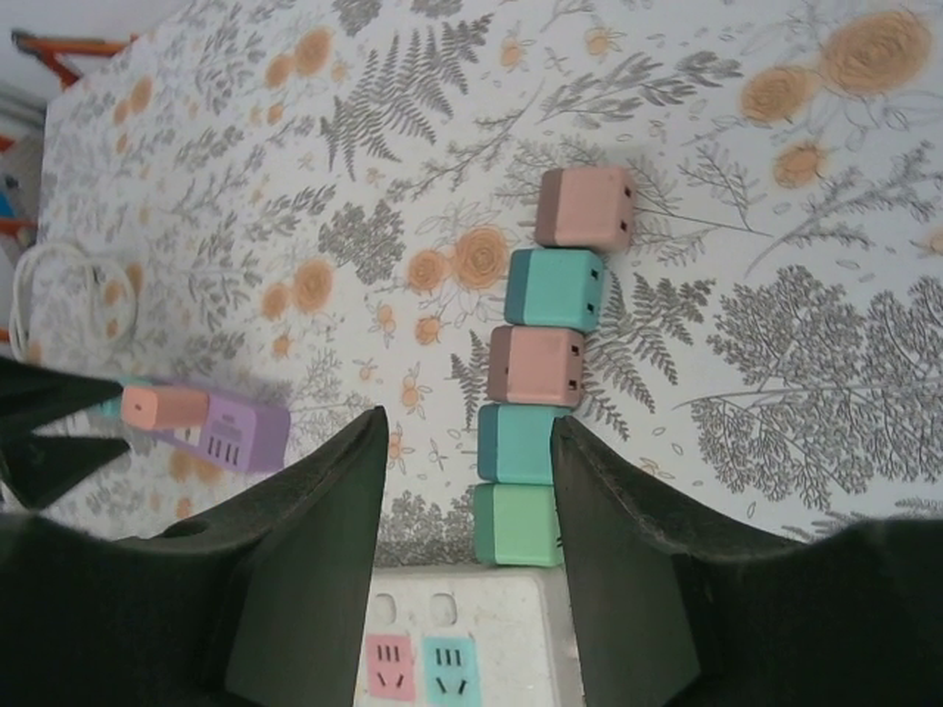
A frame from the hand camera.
Prompt: The purple power strip would linger in the frame longest under a pan in which direction, left or right?
Response: Left

Prompt: Which side of the frame, left or right, would you cut away to lose the teal plug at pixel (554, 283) while keeping the purple power strip?
Response: Right

Prompt: In a 180-degree rotated copy of this photo, is the gripper to the right of the teal plug?
Response: Yes

